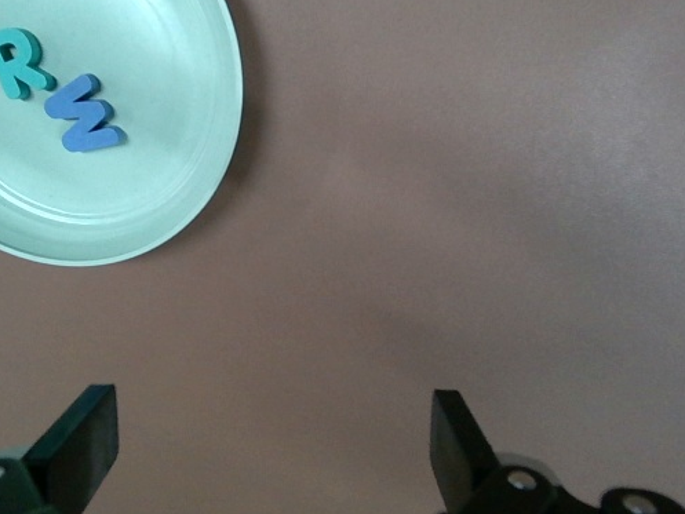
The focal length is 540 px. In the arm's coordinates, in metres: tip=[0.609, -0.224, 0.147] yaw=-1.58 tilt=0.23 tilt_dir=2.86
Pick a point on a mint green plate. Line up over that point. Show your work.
Mint green plate: at (50, 64)
Where the gripper would land: (306, 243)
Offset right in the picture ≈ -0.134 m
Offset up in the picture ≈ 0.102 m
Picture right, in the arm's axes = (cos(yaw), sin(yaw)) = (cos(-1.58), sin(-1.58)) = (-0.009, -1.000)
Picture up, in the arm's axes = (-sin(yaw), cos(yaw)) = (1.000, -0.009)
Move = offset right * picture right + offset up * picture up = -0.134 * (-0.009, -1.000) + 0.102 * (1.000, -0.009) = (0.103, 0.133) m
New position = tip + move = (0.609, -0.224) + (0.103, 0.133) = (0.712, -0.091) m
Distance to move = sqrt(0.103^2 + 0.133^2) = 0.168 m
Lined up before moving (within 0.02 m)? 0.168 >= 0.02, so no
